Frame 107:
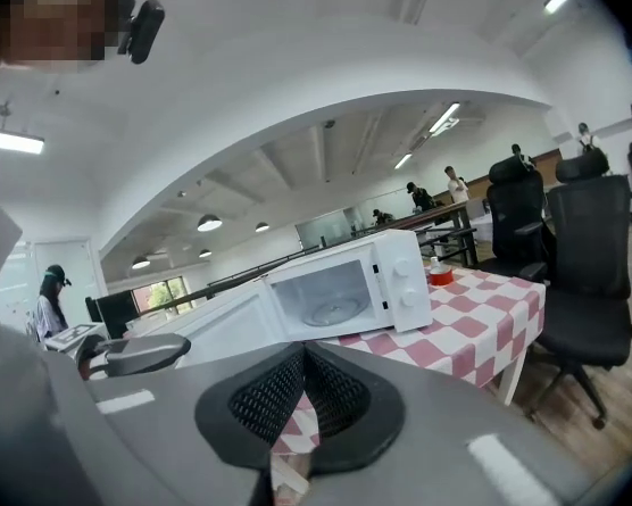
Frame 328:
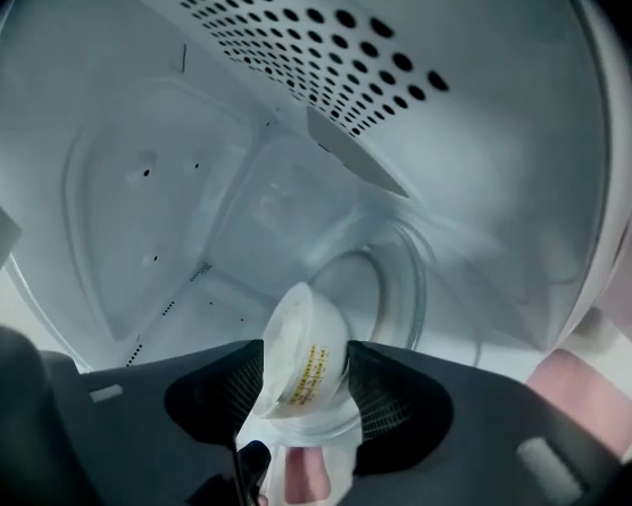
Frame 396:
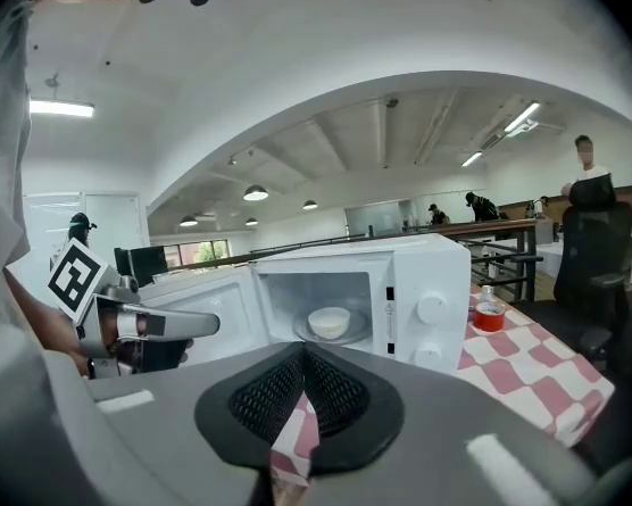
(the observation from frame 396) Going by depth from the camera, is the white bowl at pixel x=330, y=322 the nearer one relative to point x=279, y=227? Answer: yep
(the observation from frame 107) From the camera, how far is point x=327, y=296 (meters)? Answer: 0.701
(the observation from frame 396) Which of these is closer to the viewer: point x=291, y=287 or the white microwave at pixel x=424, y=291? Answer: white microwave at pixel x=424, y=291
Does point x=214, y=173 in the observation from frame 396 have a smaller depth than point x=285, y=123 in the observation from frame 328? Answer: nope
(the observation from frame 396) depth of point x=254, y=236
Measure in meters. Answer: 5.915
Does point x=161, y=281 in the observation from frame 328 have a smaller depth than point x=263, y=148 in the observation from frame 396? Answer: yep
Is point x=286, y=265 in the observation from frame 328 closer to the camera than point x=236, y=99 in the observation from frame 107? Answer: yep
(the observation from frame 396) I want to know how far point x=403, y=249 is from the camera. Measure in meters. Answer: 0.227
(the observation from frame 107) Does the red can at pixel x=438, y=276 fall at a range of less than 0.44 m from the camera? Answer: nope
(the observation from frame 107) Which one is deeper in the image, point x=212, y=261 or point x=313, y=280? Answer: point x=212, y=261
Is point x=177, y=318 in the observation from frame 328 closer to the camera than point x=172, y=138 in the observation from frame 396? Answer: yep
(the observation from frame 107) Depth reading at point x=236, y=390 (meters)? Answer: 0.054
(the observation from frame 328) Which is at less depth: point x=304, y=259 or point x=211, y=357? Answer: point x=211, y=357
